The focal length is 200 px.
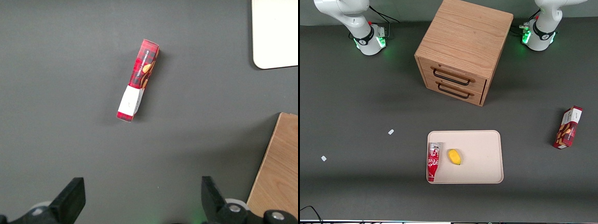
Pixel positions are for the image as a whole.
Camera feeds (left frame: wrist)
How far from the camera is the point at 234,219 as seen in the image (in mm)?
93

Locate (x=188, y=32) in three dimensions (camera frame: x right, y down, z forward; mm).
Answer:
(113, -227, 573)

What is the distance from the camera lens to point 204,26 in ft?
1.861

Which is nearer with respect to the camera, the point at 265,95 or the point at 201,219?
the point at 265,95

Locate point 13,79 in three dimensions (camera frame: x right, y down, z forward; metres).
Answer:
(-0.409, -0.100, 0.619)

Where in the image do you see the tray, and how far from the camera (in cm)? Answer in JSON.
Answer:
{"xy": [284, 28], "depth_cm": 55.4}

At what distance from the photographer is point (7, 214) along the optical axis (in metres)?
0.704

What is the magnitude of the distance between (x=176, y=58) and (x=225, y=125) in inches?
10.05

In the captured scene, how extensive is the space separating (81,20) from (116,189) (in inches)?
21.03

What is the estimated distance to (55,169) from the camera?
666 millimetres

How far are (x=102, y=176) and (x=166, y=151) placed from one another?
22.7 centimetres

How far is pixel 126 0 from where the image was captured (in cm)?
56.6

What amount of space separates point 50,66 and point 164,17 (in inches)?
14.30

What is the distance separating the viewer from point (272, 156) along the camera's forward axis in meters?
0.575

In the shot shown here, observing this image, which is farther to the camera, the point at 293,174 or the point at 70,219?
the point at 293,174

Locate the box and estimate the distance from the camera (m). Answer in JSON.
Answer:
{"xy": [138, 80], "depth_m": 0.499}

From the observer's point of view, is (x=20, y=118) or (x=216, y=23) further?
(x=20, y=118)

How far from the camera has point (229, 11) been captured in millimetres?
557

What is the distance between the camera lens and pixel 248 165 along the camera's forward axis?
2.069 feet
